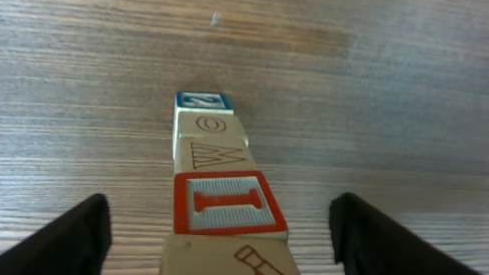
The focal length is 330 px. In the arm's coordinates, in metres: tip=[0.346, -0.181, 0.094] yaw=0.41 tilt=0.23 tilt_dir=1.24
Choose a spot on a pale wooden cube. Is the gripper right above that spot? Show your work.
Pale wooden cube: at (198, 254)
Going straight down, the gripper lands at: (223, 210)
Error right in the image ≈ -0.008 m
Error up in the image ≈ 0.004 m
Image right, in the arm's axes = (cos(yaw), sin(yaw)) = (cos(0.41), sin(0.41)) = (0.917, 0.399)
Image up, in the arm's axes = (-sin(yaw), cos(yaw)) = (-0.399, 0.917)
Move = error right · image right + error up · image up = -0.008 · (0.917, 0.399) + 0.004 · (-0.399, 0.917) = (-0.009, 0.000) m
Goal = tip + move = (0.346, -0.181) + (-0.009, 0.000) = (0.337, -0.181) m
Length of the move = √((-0.009)² + 0.000²) = 0.009 m
Lined up (within 0.02 m)? 0.009 < 0.02, so yes
